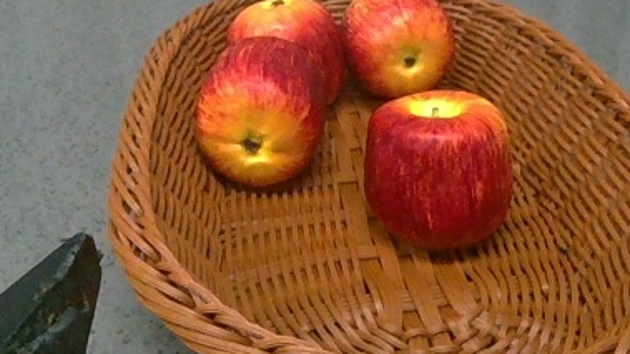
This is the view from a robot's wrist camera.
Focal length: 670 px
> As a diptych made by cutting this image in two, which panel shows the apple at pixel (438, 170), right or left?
Right.
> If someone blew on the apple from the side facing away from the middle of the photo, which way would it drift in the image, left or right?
Left.
